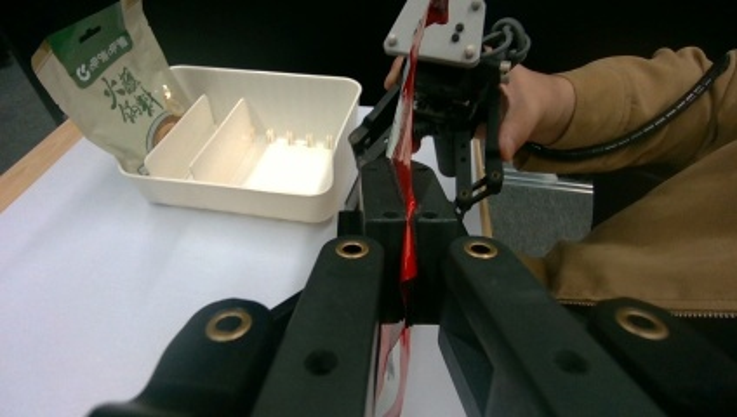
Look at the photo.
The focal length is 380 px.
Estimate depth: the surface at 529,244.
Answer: About 119.4 cm.
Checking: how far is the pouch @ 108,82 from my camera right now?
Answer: About 35.1 cm.
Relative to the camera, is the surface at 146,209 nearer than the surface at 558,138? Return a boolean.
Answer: False
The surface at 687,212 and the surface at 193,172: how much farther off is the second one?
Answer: About 6.2 cm.
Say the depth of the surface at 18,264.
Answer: About 35.4 cm.
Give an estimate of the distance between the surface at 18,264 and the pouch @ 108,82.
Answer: About 19.2 cm.
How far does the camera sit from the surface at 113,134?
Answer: About 35.7 cm.
